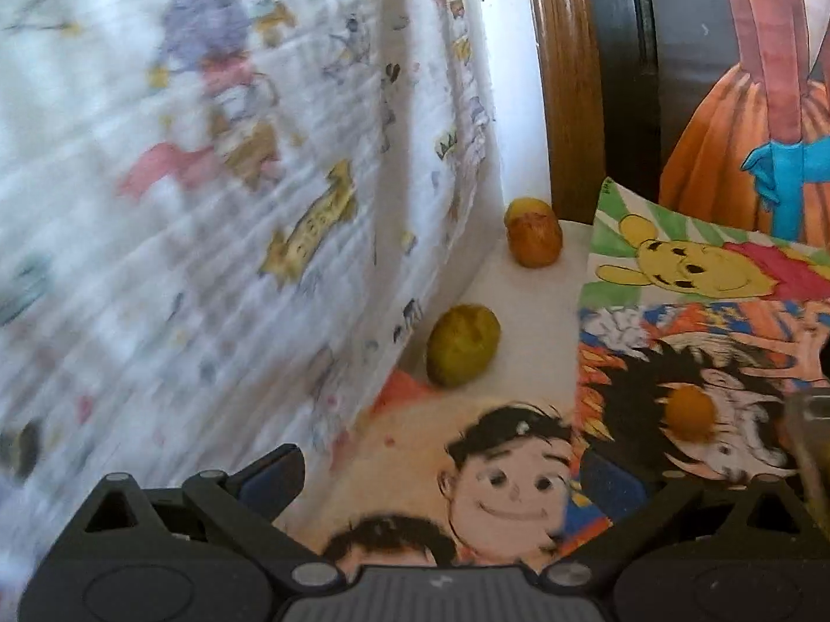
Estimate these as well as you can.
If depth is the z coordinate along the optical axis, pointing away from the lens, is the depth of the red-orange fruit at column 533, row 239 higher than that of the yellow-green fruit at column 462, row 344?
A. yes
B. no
A
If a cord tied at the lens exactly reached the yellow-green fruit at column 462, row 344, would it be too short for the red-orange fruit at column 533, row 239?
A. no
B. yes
B
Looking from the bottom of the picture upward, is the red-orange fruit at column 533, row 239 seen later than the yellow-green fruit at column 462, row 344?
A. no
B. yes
B
